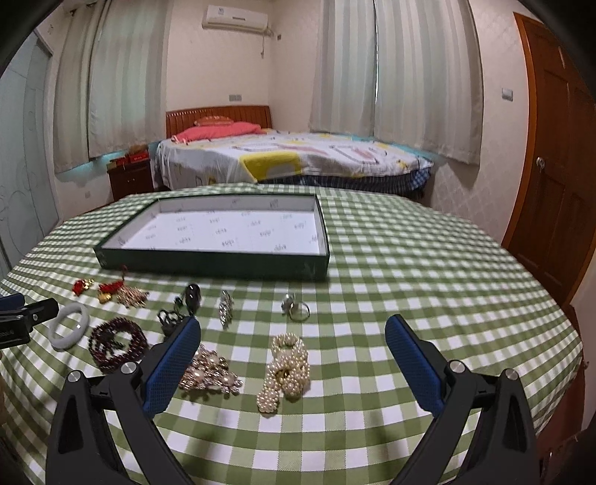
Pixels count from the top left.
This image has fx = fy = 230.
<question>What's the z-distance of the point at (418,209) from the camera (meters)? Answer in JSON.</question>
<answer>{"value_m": 0.491}</answer>
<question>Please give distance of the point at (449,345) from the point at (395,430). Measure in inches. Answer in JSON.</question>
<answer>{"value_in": 4.1}</answer>
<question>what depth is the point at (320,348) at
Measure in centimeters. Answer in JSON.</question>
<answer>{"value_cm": 17.8}</answer>
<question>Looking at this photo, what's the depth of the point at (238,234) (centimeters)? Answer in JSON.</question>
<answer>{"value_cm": 34.3}</answer>
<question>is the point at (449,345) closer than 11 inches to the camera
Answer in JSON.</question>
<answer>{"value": true}</answer>
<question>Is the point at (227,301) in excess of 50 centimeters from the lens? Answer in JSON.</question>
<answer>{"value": false}</answer>
